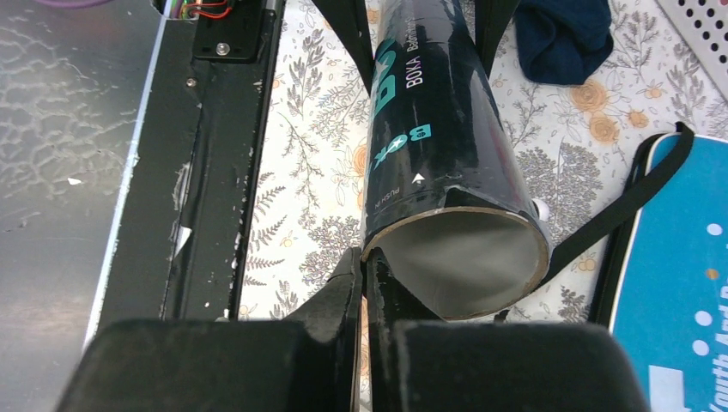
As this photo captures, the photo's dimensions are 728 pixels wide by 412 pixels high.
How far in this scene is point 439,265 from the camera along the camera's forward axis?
0.139 metres

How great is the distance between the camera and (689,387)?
294 mm

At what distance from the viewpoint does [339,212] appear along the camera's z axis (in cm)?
36.3

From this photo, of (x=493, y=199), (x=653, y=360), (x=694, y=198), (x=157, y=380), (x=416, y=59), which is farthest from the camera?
(x=694, y=198)

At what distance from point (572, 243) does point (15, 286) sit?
0.525m

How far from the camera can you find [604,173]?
14.40 inches

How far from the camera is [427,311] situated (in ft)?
0.271

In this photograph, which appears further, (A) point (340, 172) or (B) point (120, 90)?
(B) point (120, 90)

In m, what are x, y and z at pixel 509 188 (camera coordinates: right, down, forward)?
(0.044, -0.007, 0.114)

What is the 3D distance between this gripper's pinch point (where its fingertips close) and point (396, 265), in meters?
0.017

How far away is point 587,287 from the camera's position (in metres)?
0.339

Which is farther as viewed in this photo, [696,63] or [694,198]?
[696,63]

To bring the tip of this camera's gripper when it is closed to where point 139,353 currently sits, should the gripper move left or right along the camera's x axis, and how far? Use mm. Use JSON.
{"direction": "left", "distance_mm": 19}

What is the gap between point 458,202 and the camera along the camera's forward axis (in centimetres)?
10.8

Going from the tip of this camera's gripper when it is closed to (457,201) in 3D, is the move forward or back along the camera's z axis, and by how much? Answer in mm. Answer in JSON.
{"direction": "back", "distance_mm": 41}

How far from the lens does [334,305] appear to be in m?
0.088

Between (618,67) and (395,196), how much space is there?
40.8 centimetres

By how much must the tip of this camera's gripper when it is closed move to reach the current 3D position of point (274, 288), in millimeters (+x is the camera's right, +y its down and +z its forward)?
(-86, 55, 197)

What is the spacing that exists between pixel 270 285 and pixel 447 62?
0.850 feet

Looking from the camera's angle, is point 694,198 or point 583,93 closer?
point 694,198

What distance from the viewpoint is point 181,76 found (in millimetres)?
400

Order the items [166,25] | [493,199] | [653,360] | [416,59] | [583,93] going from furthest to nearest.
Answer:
[166,25] → [583,93] → [653,360] → [416,59] → [493,199]

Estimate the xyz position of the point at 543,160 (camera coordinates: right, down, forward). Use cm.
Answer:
(17.7, -4.9, 37.1)

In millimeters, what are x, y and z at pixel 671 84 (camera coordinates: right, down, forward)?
(321, -133, 388)

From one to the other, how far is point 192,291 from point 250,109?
0.629 ft

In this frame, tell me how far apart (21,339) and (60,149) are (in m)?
0.187
